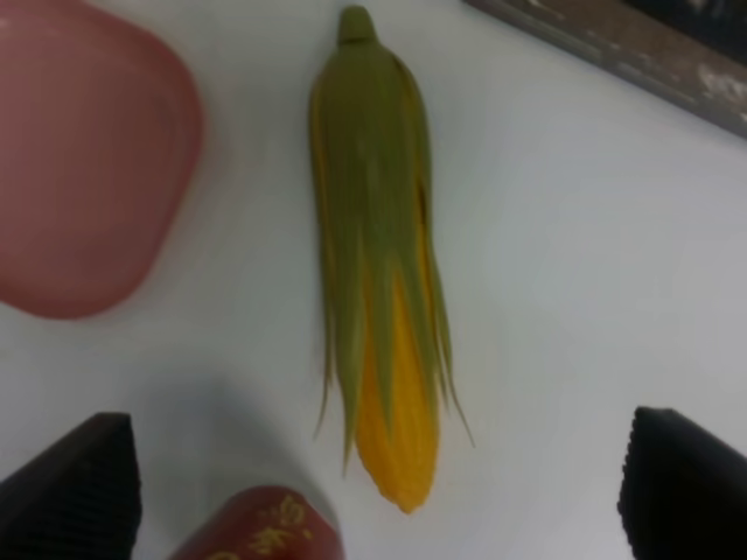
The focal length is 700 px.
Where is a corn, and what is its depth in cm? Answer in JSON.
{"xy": [376, 305], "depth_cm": 26.9}
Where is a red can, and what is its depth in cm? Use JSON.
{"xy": [263, 531], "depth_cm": 26.9}
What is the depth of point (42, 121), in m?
0.313
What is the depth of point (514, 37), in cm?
29.6
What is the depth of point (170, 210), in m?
0.315
